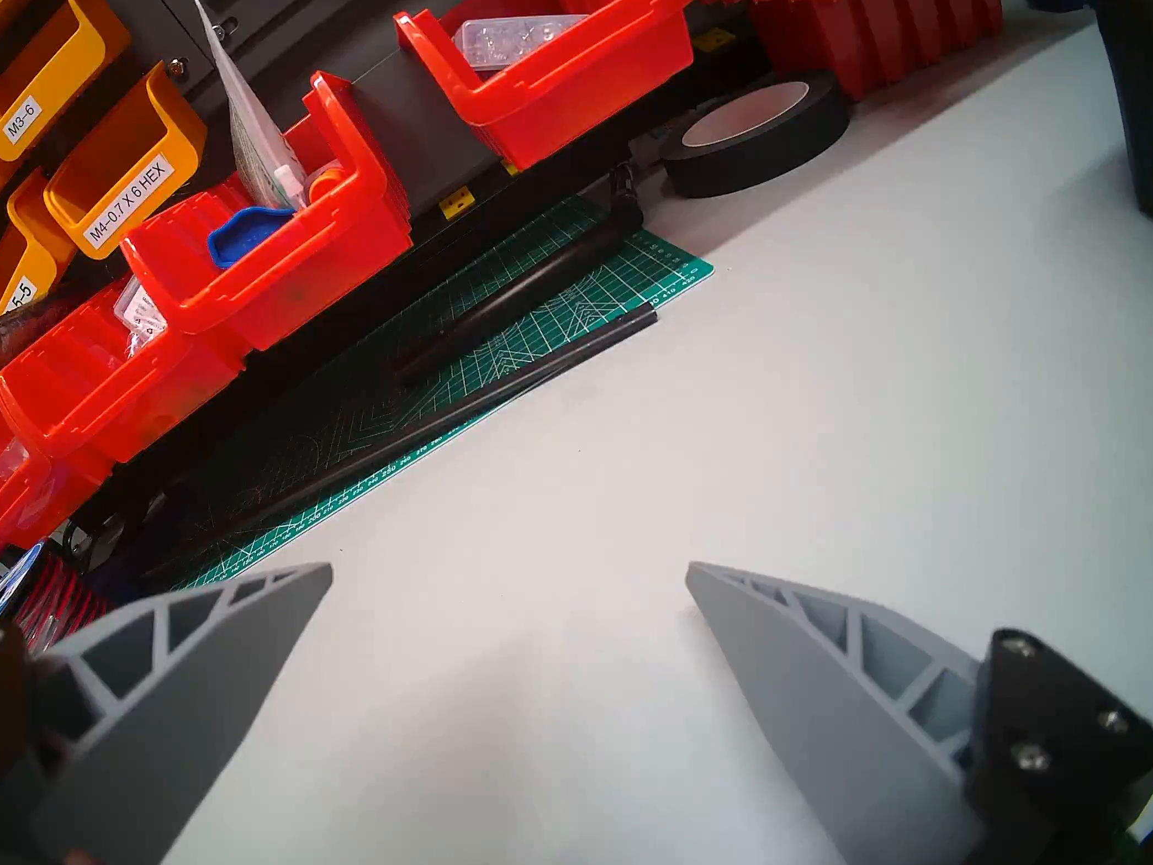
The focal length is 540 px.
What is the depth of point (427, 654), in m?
0.167
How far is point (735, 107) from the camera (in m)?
0.310
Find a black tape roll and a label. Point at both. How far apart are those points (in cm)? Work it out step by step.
Black tape roll: at (745, 140), depth ≈ 26.5 cm
Label: at (156, 170), depth ≈ 25.8 cm
Offset in the image plane ≈ 31.3 cm
Depth offset = 26.5 − 25.8 = 0.7 cm
Distance = √(offset in the image plane² + depth offset²) = √(31.3² + 0.7²) = 31.3 cm
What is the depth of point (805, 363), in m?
0.166
